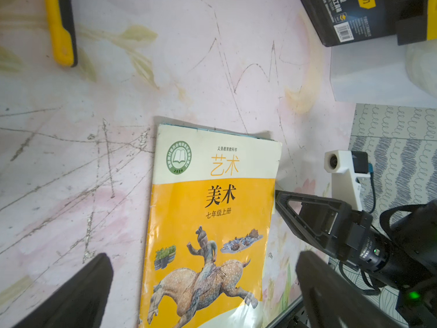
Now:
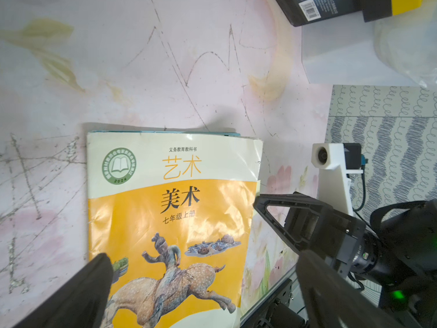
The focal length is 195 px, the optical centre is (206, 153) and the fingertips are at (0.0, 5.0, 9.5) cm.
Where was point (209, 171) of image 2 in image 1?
[245, 172]
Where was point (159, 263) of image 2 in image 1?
[199, 257]
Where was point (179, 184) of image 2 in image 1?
[221, 181]
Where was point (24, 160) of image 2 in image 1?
[109, 143]
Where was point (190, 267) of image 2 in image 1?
[223, 264]
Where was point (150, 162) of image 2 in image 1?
[202, 158]
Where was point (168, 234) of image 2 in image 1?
[209, 229]
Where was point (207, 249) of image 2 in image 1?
[238, 245]
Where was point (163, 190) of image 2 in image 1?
[209, 185]
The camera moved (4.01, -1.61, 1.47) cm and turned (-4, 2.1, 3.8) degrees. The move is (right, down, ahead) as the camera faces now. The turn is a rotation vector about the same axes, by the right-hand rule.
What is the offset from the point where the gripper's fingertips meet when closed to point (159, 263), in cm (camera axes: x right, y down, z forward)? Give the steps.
Same point in image 1: (199, 257)
Lens distortion: small
With the camera's turn undone = (199, 257) rotated by (4, -2.1, -3.8) degrees = (198, 241)
Disparity in x = 198 - 159 = 39 px
Pixels from centre = 198 - 206 = -8 px
Depth = (focal length * move right - pixels from centre * move ahead) / disparity = (195 * 4.01 - (-8) * 1.47) / 39 = (781.95 - (-11.76)) / 39 = 793.71 / 39 = 20.4 cm
Right of the camera: about -4.9 cm
Down from the camera: about 10.8 cm
Offset = (right, down, depth) - fingertips = (-4.9, 10.8, 20.4) - (0.0, 5.0, 9.5) = (-4.9, 5.8, 10.9) cm
Between the fingers? no
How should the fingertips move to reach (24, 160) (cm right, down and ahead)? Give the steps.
Same point in image 1: (109, 143)
Lens distortion: small
With the camera's turn undone = (109, 143) rotated by (4, -2.1, -3.8) degrees = (98, 136)
Disparity in x = 98 - 24 = 74 px
Pixels from centre = 98 - 206 = -108 px
Depth = (focal length * move right - pixels from centre * move ahead) / disparity = (195 * 4.01 - (-108) * 1.47) / 74 = (781.95 - (-158.76)) / 74 = 940.71 / 74 = 12.7 cm
Right of the camera = (x - centre x) * depth / focal length = (24 - 206) * 12.7 / 195 = -11.9 cm
Down from the camera = (y - centre y) * depth / focal length = (160 - 153) * 12.7 / 195 = 0.5 cm
Offset = (right, down, depth) - fingertips = (-11.9, 0.5, 12.7) - (0.0, 5.0, 9.5) = (-11.9, -4.5, 3.2) cm
Between the fingers? no
